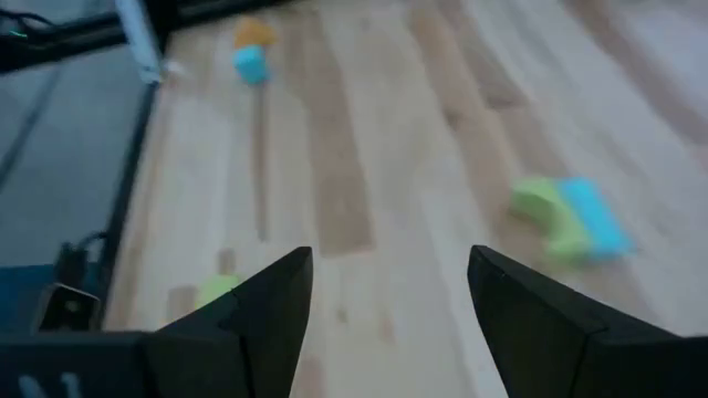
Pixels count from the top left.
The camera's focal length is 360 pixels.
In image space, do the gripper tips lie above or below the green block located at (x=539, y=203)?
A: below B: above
A
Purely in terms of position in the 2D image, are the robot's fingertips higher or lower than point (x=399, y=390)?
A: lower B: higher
B
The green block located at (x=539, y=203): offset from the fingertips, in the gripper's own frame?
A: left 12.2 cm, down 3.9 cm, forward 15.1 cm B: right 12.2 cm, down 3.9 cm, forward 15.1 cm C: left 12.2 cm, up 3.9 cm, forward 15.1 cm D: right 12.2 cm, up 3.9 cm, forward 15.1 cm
B
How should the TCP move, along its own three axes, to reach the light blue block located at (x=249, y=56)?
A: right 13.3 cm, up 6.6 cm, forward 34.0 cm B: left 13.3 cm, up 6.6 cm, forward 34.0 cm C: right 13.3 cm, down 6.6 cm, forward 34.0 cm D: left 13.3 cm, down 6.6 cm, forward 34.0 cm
B
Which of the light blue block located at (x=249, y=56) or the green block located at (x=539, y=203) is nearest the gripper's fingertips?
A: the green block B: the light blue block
A
